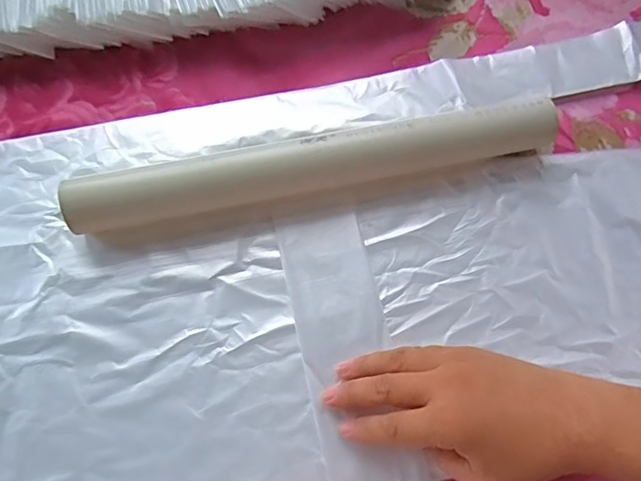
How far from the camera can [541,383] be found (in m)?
0.262

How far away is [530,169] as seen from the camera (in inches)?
14.73

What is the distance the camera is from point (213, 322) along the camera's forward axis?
0.328 metres

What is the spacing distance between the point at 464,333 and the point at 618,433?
4.24 inches

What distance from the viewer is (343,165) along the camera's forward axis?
0.344 metres

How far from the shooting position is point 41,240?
0.340 metres

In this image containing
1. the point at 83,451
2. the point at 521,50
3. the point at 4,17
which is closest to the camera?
the point at 83,451

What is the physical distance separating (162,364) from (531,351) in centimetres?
25.2

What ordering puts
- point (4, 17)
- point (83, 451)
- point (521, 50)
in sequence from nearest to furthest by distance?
point (83, 451), point (4, 17), point (521, 50)

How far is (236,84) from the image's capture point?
0.397 meters

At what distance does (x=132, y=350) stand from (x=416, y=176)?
238mm

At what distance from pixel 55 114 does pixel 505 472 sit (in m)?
0.404

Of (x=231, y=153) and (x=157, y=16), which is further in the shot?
(x=157, y=16)

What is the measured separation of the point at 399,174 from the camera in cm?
35.7

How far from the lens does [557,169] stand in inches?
14.74

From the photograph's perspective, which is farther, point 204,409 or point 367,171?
point 367,171

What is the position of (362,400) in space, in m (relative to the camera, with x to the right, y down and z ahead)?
(0.026, 0.098, 0.291)

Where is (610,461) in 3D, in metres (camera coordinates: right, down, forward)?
(0.148, 0.113, 0.242)

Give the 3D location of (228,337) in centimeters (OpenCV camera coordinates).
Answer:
(-6.3, 6.7, 32.5)

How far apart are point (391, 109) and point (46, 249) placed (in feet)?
0.926

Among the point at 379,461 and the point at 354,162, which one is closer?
the point at 379,461

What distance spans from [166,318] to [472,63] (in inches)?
12.69

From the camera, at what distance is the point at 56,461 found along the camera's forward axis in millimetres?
296
